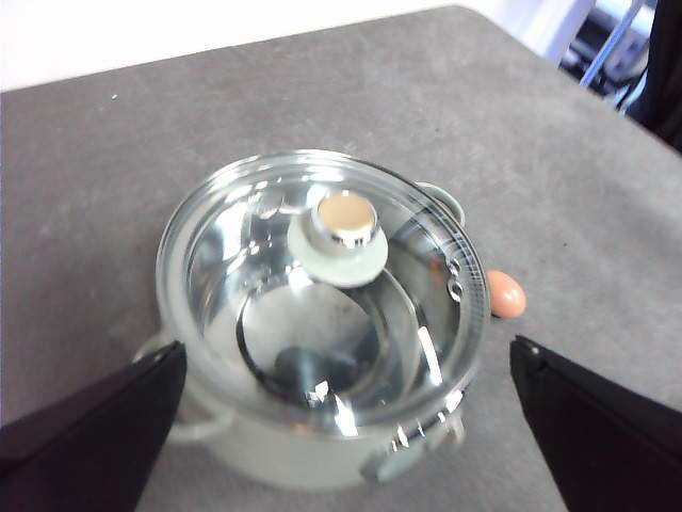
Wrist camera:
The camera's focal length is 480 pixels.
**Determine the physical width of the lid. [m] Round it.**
Probably around 0.24 meters.

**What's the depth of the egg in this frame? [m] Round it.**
Roughly 0.51 meters.

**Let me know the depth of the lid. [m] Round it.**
Estimated at 0.44 meters.

